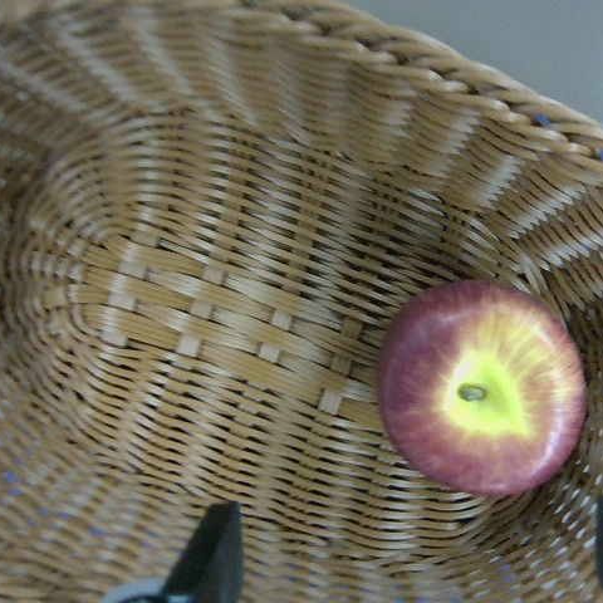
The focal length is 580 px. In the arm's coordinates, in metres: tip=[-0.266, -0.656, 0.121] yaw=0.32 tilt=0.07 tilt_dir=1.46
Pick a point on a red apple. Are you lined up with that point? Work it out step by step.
Red apple: at (483, 376)
Going straight down, the gripper lands at: (401, 459)
Offset right in the picture ~ 0.027 m
Offset up in the picture ~ 0.032 m
Picture right, in the arm's axes = (cos(yaw), sin(yaw)) = (cos(0.32), sin(0.32)) = (0.949, 0.315)
Picture up, in the arm's axes = (-sin(yaw), cos(yaw)) = (-0.315, 0.949)
Move = offset right * picture right + offset up * picture up = 0.027 * (0.949, 0.315) + 0.032 * (-0.315, 0.949) = (0.016, 0.039) m
New position = tip + move = (-0.266, -0.656) + (0.016, 0.039) = (-0.250, -0.617) m
Distance to move = sqrt(0.016**2 + 0.039**2) = 0.042 m
Lined up (within 0.02 m)? 0.042 >= 0.02, so no
